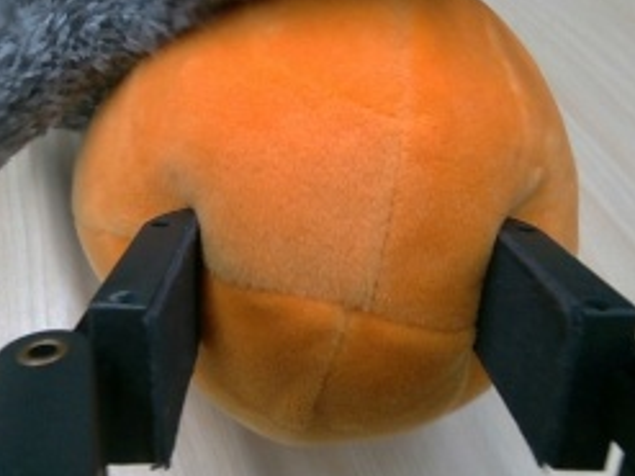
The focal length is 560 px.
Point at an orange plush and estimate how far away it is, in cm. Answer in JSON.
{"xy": [343, 119], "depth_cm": 8.1}
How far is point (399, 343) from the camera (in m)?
0.086
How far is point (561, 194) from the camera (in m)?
0.105
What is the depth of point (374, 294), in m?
0.082
